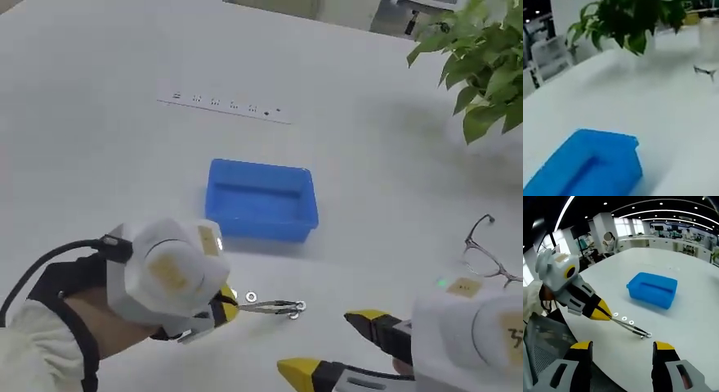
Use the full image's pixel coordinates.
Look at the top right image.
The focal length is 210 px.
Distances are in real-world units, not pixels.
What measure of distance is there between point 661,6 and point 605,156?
0.440 m

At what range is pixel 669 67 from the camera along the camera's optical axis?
61.1cm

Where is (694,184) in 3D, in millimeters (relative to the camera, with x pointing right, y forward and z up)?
(80, 208, -96)

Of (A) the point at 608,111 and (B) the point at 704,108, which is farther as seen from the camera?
(A) the point at 608,111

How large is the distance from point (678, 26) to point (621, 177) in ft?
1.753

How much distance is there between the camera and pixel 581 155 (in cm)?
30.5

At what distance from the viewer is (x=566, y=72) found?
3.488 feet

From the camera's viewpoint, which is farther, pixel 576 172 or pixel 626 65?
pixel 626 65

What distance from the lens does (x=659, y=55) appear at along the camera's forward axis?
78.3 cm

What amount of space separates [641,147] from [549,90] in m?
0.640

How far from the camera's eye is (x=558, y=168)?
27.7 centimetres

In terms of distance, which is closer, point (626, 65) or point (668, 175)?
point (668, 175)

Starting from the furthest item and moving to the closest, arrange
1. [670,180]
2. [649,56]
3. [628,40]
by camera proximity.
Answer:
[649,56] → [628,40] → [670,180]

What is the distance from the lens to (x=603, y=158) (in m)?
0.303

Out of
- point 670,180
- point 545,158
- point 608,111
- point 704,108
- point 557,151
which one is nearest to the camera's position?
point 670,180

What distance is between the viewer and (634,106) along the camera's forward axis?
43.1 cm

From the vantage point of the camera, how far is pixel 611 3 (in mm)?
566

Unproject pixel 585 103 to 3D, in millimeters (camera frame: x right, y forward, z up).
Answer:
(-93, 543, -10)

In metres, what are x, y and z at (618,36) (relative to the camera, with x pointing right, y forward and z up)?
(-0.020, 0.599, 0.177)

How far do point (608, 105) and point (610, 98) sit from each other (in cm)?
3.6

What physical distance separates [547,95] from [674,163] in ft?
2.117

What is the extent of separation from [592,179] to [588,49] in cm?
269.3

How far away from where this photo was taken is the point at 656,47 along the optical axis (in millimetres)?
936
